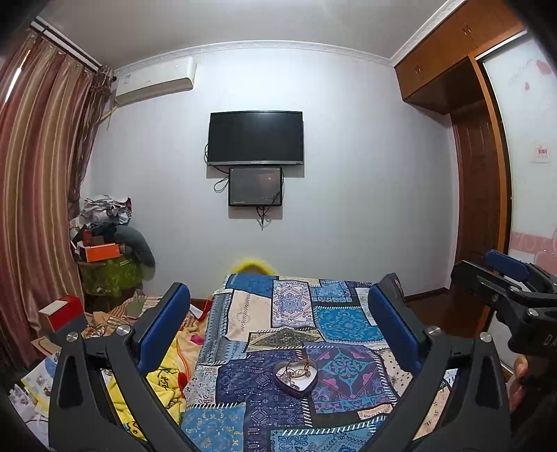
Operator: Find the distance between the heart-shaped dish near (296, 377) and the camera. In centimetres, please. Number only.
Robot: 39
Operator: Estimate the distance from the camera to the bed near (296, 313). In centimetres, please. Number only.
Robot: 82
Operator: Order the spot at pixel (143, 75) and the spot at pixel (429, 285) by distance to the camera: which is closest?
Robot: spot at pixel (143, 75)
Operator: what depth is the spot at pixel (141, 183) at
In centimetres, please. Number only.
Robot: 156
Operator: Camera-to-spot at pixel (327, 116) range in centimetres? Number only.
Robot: 161
